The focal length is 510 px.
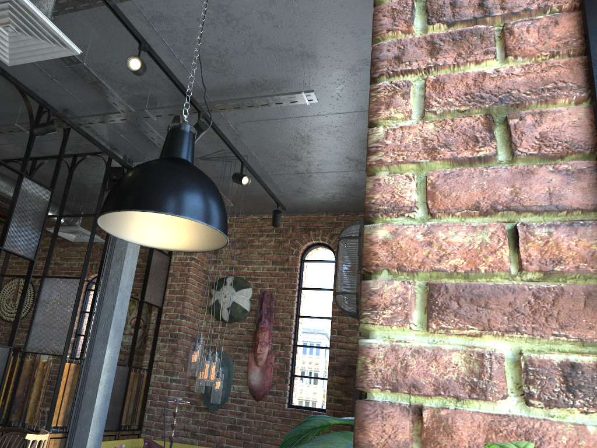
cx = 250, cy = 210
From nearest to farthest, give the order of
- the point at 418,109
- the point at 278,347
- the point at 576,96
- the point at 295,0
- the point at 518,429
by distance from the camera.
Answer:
the point at 518,429, the point at 576,96, the point at 418,109, the point at 295,0, the point at 278,347

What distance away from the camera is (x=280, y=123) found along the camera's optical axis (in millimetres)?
4049

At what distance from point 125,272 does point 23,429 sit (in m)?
1.63

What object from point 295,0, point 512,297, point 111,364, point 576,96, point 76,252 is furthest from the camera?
point 76,252

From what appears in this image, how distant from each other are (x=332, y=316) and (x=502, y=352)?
197 inches

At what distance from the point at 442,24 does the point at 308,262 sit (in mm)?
5234

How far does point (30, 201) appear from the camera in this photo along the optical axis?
3997 millimetres

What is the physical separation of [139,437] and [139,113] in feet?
10.9

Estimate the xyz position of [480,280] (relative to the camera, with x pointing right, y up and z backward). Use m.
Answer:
(0.25, -0.08, -0.55)

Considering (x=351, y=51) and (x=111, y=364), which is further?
(x=111, y=364)

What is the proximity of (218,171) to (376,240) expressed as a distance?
178 inches

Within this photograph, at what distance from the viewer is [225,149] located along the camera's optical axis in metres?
4.58

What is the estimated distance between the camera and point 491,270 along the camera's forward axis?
21.3 inches

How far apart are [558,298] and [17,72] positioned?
158 inches

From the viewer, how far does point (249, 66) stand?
3.38 metres

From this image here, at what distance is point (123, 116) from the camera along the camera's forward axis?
394 cm

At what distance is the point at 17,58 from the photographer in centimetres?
282

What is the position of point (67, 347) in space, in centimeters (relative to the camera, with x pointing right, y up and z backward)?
(-153, -115, -432)

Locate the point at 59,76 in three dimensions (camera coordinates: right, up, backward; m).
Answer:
(-1.40, 0.98, -3.77)

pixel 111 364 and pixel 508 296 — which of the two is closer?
pixel 508 296

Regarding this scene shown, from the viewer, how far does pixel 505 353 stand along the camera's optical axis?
0.52 m

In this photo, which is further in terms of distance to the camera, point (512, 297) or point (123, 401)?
point (123, 401)

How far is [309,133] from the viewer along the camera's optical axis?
415 cm
